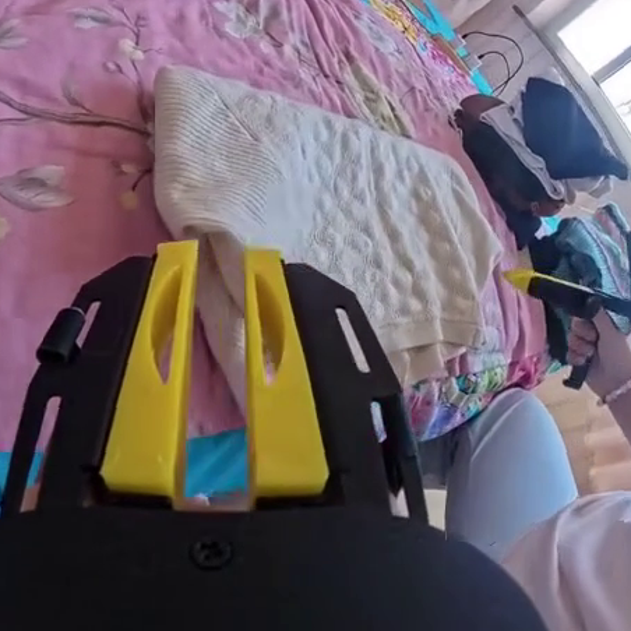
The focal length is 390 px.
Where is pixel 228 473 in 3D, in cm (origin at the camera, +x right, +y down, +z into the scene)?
(-7.3, 14.6, 34.2)

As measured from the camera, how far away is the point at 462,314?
520 mm

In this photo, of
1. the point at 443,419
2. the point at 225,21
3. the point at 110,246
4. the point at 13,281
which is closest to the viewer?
the point at 13,281

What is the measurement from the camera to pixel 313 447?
7.4cm

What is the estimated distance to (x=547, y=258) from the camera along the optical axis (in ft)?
2.910

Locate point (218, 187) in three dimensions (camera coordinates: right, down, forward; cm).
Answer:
(-7.4, -9.8, 28.7)

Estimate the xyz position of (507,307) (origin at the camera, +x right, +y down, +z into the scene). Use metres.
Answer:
(0.359, -0.003, 0.708)

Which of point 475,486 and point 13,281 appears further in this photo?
point 475,486

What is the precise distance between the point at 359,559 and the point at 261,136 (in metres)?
0.351

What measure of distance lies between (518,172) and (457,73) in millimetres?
707

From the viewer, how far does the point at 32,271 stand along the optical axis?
8.61 inches

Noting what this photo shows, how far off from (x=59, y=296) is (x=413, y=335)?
0.372 m

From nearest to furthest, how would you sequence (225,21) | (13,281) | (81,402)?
(81,402) → (13,281) → (225,21)

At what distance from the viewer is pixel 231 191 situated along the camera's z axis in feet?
0.961

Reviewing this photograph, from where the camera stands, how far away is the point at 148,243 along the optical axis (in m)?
0.286

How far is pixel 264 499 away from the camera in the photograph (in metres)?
0.067

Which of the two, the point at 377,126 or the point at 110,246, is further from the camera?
the point at 377,126

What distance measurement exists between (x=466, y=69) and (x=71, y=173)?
5.184ft

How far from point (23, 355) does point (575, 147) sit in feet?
3.443

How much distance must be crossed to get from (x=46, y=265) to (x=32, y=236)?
0.024m

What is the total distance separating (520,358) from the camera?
0.732m

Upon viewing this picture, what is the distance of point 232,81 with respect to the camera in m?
0.329

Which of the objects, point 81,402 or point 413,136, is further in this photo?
point 413,136
